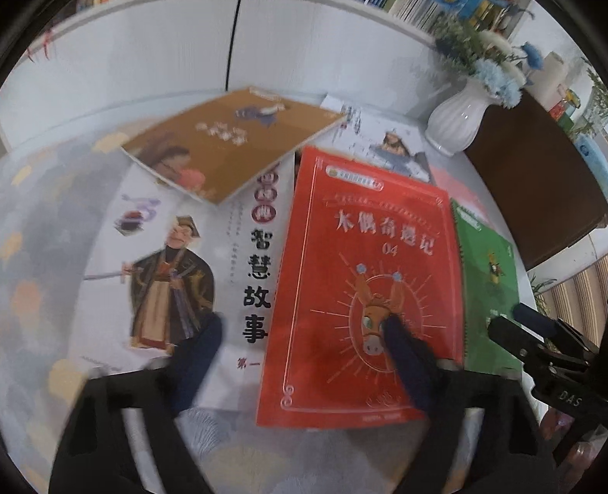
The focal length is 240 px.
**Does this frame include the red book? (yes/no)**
Yes

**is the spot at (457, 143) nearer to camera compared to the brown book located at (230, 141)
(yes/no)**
No

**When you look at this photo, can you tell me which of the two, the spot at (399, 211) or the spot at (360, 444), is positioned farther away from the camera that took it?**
The spot at (399, 211)

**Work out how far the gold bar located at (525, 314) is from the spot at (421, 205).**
This image doesn't seem to have a gold bar in it.

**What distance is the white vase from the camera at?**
0.313 metres

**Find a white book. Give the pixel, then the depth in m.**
(180, 273), 0.150 metres

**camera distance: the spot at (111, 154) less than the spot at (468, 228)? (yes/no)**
Yes

